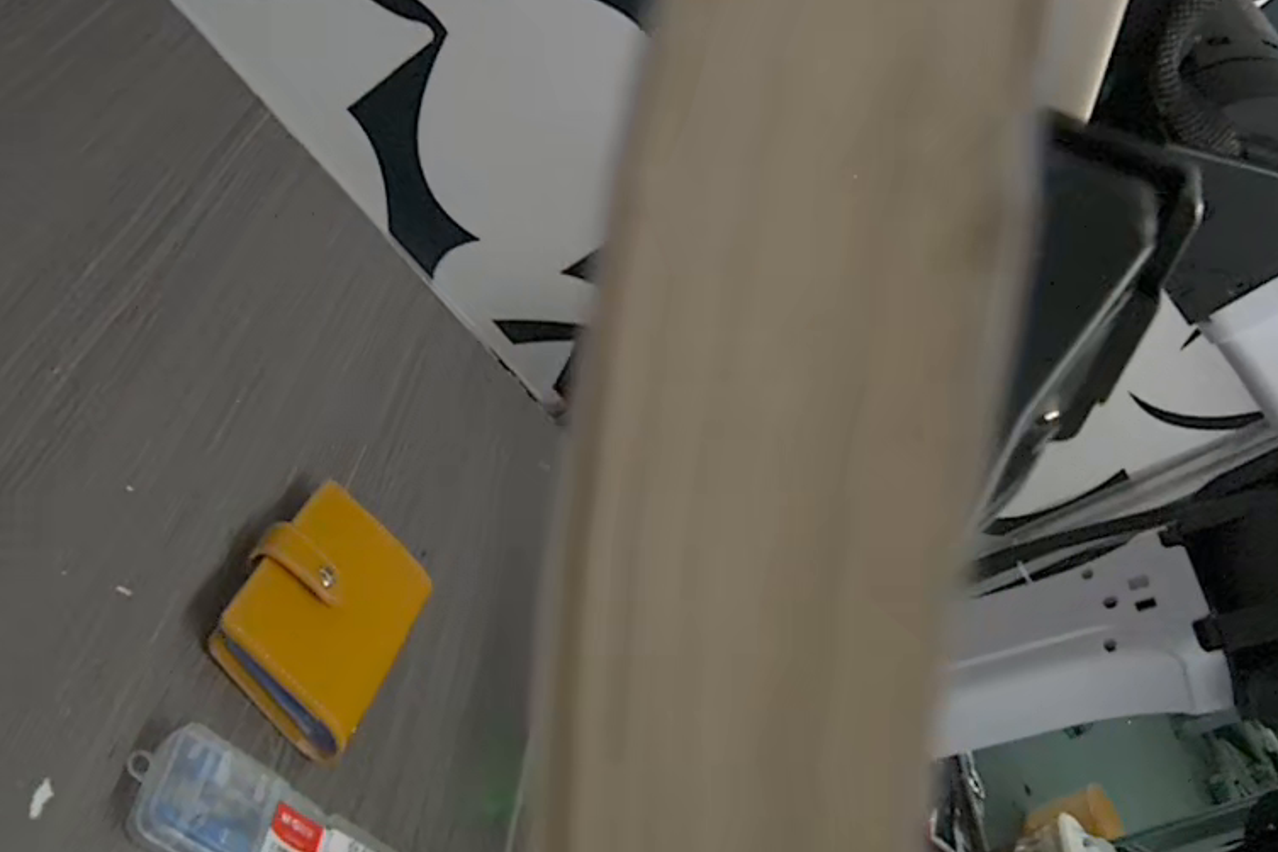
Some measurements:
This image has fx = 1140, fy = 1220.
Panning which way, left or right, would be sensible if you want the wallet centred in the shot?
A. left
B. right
A
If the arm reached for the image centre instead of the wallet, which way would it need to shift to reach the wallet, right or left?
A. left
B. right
A
